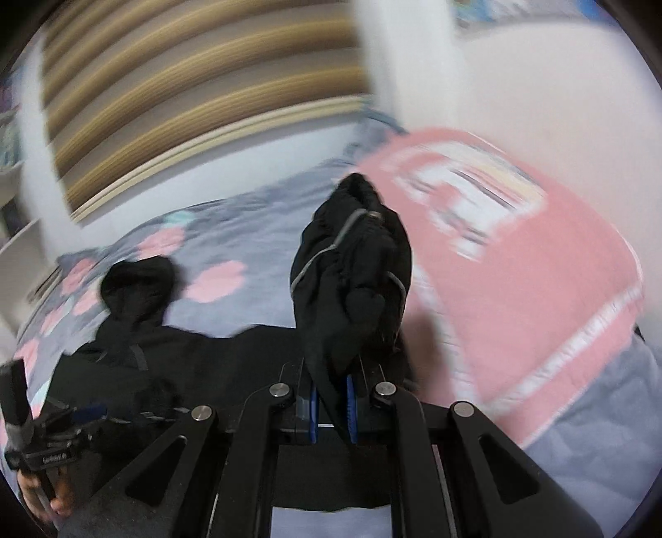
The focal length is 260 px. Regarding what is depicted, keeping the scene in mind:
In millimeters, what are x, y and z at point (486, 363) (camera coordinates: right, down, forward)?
(148, 84, 197)

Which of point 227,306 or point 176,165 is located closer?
point 227,306

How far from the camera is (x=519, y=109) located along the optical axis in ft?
1.130

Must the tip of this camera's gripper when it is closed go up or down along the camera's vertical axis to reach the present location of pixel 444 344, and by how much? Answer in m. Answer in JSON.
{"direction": "down", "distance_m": 0.037}

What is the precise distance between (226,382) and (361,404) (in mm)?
277

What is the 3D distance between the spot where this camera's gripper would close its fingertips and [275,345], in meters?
0.214

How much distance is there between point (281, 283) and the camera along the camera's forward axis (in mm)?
446

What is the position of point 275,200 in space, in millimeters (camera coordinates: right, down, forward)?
(-165, -223, 730)

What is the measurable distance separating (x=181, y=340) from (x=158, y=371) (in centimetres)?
6.9

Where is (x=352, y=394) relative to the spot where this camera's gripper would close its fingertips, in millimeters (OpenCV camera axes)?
(6, 4, -51)

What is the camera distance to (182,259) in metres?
0.620

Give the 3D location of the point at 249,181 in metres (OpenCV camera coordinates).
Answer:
(-0.295, -0.339, 0.851)

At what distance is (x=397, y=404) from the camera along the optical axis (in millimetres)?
69

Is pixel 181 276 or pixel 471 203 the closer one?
pixel 471 203

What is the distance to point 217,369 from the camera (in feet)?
1.005

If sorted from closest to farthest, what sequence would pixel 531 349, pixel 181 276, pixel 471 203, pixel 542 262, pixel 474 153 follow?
pixel 531 349, pixel 542 262, pixel 471 203, pixel 474 153, pixel 181 276

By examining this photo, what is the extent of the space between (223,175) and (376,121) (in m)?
0.561

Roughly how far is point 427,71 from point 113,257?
1.297 meters

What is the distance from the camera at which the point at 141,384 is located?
0.980 feet

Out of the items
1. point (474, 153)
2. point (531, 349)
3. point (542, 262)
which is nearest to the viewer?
point (531, 349)

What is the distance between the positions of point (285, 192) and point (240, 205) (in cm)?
15.6

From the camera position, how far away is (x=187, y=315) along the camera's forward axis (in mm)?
427

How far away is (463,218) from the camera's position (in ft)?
0.952

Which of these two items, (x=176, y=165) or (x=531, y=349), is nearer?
(x=531, y=349)

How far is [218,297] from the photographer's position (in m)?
0.452

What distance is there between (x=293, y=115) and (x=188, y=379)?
79.2 centimetres

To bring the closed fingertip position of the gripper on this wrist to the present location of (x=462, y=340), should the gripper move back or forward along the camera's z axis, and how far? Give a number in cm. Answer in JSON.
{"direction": "forward", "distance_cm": 9.8}
